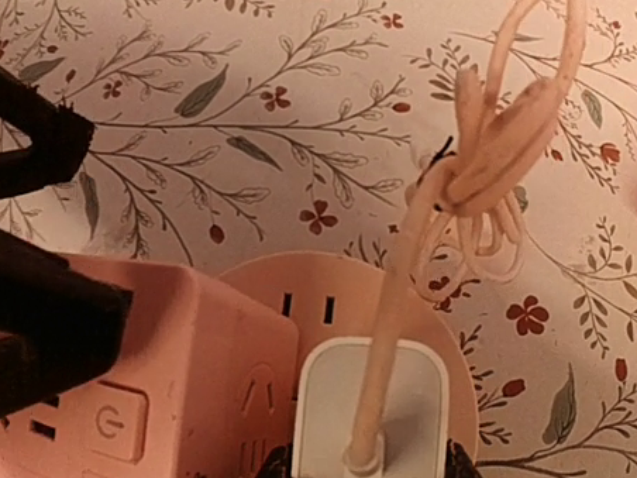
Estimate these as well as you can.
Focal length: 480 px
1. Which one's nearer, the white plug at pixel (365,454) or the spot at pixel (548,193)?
The white plug at pixel (365,454)
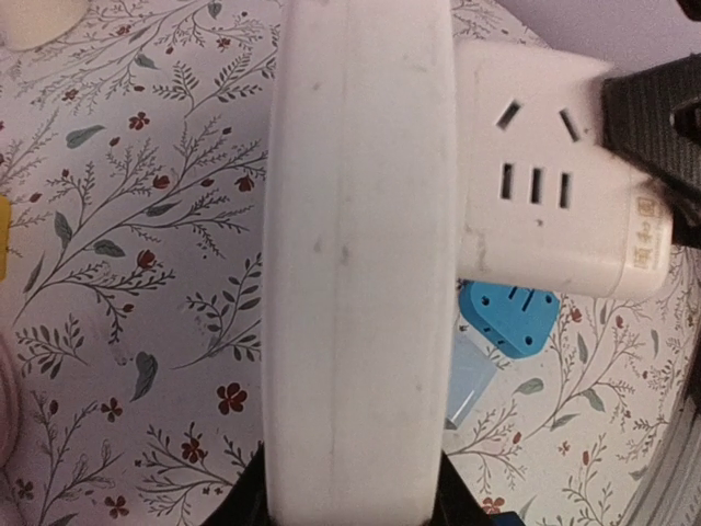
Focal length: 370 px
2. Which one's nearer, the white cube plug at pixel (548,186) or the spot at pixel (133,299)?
The white cube plug at pixel (548,186)
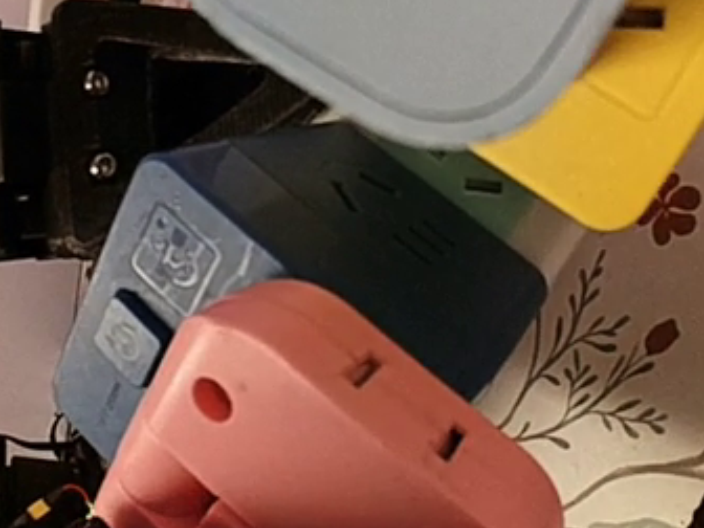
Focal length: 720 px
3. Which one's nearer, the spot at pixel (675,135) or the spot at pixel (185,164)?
The spot at pixel (675,135)
